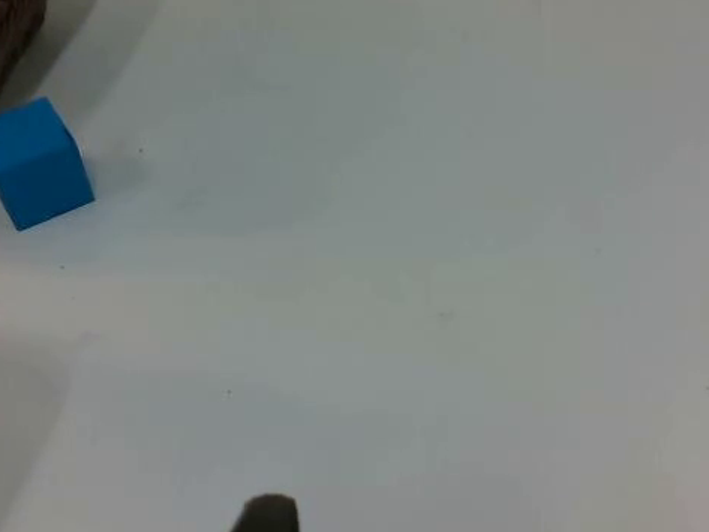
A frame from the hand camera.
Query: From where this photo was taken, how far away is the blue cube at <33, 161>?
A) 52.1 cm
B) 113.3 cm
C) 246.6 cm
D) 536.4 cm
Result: A
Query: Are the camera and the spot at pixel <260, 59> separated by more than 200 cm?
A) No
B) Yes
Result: A
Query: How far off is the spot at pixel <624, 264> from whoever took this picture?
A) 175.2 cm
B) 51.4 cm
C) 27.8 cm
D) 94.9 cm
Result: B
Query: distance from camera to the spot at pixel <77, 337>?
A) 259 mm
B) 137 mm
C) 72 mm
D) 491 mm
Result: D
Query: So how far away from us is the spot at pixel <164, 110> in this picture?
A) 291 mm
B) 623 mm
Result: B
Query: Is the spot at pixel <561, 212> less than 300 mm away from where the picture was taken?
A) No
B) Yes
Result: A
